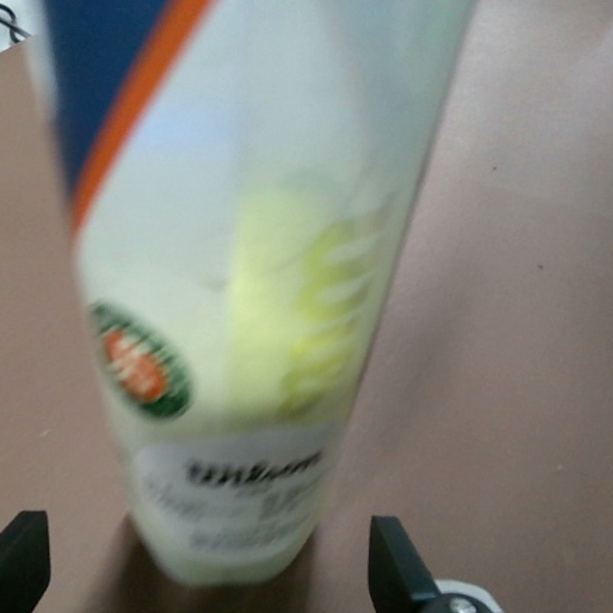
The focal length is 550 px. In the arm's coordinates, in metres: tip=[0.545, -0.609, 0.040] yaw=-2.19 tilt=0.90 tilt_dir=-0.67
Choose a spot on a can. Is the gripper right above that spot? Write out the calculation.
Can: at (240, 281)
Going straight down, the gripper lands at: (210, 548)
Gap right in the picture ≈ 0.006 m
Gap up in the picture ≈ 0.000 m
Picture right, in the arm's axes = (cos(yaw), sin(yaw)) = (cos(-2.19), sin(-2.19)) = (-0.580, -0.814)
Picture up, in the arm's axes = (-sin(yaw), cos(yaw)) = (0.814, -0.580)
Move = gap right × picture right + gap up × picture up = 0.006 × (-0.580, -0.814) + 0.000 × (0.814, -0.580) = (-0.003, -0.005) m
New position = tip + move = (0.545, -0.609) + (-0.003, -0.005) = (0.542, -0.614) m
Length of the move = √((-0.003)² + (-0.005)²) = 0.006 m
Lined up (within 0.02 m)? 0.006 < 0.02, so yes
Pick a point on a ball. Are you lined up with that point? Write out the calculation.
Ball: at (305, 300)
Going straight down, the gripper lands at: (210, 548)
Gap right in the picture ≈ 0.018 m
Gap up in the picture ≈ 0.003 m
Picture right, in the arm's axes = (cos(yaw), sin(yaw)) = (cos(-2.19), sin(-2.19)) = (-0.580, -0.814)
Picture up, in the arm's axes = (-sin(yaw), cos(yaw)) = (0.814, -0.580)
Move = gap right × picture right + gap up × picture up = 0.018 × (-0.580, -0.814) + 0.003 × (0.814, -0.580) = (-0.008, -0.016) m
New position = tip + move = (0.545, -0.609) + (-0.008, -0.016) = (0.537, -0.625) m
Length of the move = √((-0.008)² + (-0.016)²) = 0.018 m
Lined up (within 0.02 m)? 0.018 < 0.02, so yes
